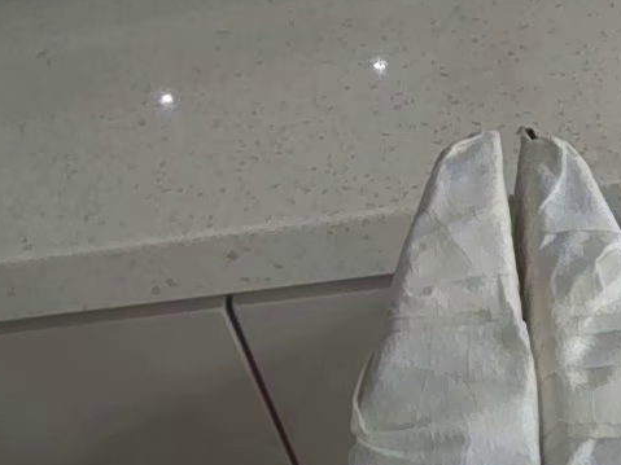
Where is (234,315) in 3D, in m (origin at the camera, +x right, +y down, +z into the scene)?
(-0.030, 0.034, 0.355)

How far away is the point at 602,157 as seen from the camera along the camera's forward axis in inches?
12.97

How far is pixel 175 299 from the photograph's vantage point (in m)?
0.35

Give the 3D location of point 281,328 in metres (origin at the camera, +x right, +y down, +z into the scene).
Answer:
(-0.011, 0.040, 0.357)

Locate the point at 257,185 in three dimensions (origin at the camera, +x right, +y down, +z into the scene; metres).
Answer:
(-0.021, -0.019, 0.347)

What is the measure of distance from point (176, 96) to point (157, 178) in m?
0.06

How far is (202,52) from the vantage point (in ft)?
1.38

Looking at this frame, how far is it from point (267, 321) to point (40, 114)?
5.88 inches

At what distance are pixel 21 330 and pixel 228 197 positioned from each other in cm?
10.2

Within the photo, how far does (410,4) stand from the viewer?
423 mm

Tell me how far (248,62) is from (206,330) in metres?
0.13

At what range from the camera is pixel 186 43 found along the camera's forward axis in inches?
16.87

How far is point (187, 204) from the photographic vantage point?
0.34m

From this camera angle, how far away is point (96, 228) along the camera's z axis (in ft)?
1.13

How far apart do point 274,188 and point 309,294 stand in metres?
0.05

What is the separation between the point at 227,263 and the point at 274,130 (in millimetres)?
69

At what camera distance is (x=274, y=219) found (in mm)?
332

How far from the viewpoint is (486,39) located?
0.40m
